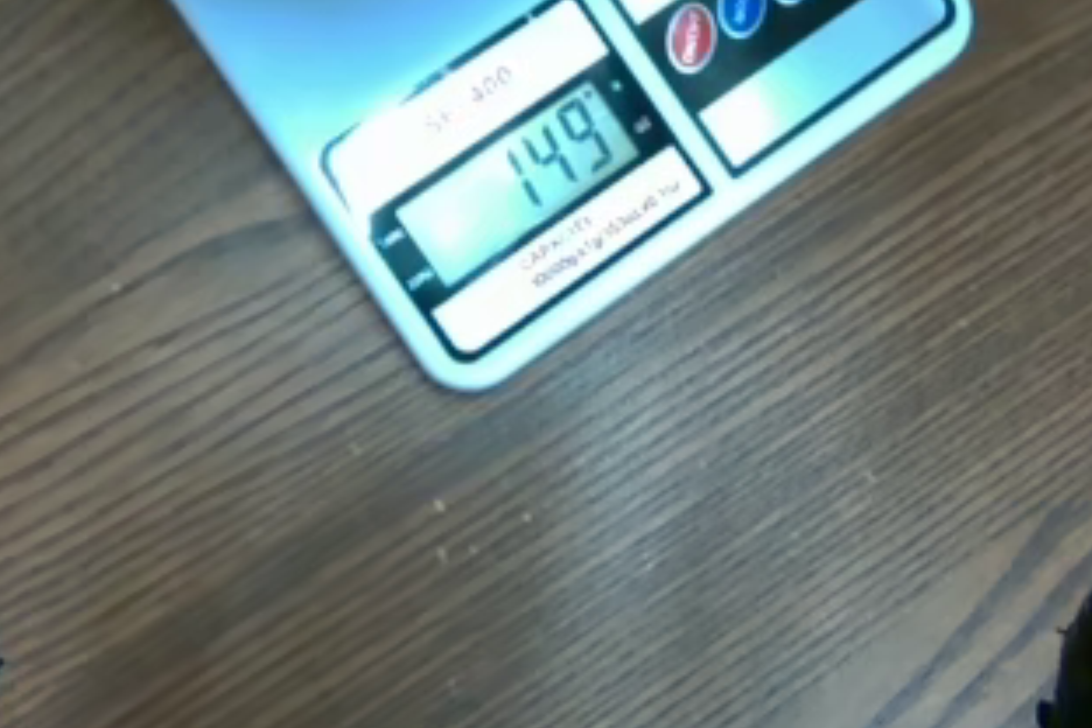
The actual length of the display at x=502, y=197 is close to 5.1 centimeters.
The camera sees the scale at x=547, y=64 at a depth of 24.9 centimeters.
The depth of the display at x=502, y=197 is 24.6 centimeters.
